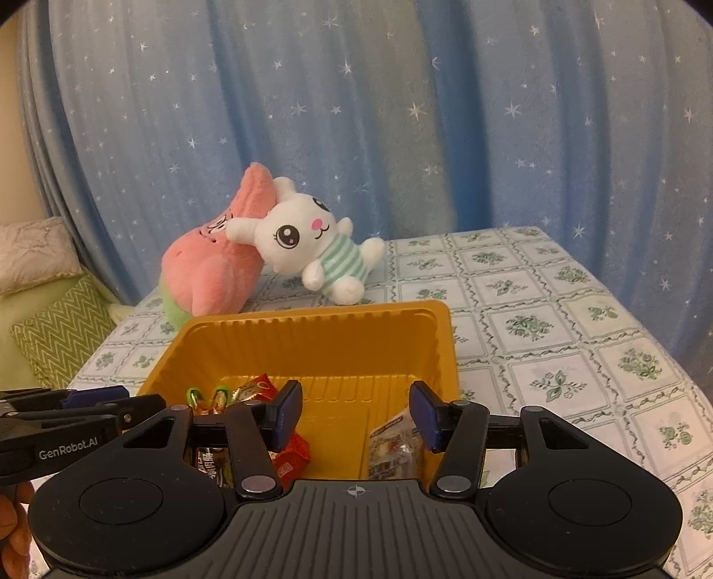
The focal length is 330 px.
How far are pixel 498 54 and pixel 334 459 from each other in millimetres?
641

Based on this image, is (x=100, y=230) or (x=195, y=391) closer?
(x=195, y=391)

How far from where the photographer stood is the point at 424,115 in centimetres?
45.8

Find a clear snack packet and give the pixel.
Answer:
(392, 448)

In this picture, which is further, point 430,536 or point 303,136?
point 303,136

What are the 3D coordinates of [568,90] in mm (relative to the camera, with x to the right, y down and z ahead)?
(387, -396, 417)

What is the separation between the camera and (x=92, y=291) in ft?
3.121

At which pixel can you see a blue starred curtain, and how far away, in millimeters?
(401, 112), 473 millimeters

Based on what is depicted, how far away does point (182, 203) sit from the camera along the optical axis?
0.778 meters

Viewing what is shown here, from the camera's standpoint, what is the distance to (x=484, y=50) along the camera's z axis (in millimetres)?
422

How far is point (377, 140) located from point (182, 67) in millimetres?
530

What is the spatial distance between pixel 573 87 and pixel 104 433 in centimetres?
76.0

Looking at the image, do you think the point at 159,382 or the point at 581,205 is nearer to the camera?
the point at 159,382

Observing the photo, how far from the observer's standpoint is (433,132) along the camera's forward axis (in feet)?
1.544

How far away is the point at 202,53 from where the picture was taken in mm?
550

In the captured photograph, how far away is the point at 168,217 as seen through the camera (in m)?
0.837

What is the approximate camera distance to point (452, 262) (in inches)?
18.73

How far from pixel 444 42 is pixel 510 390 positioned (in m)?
0.579

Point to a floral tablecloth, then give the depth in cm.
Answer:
(557, 356), 28.0 cm

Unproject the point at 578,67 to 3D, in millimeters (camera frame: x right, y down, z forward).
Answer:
(413, -446, 390)
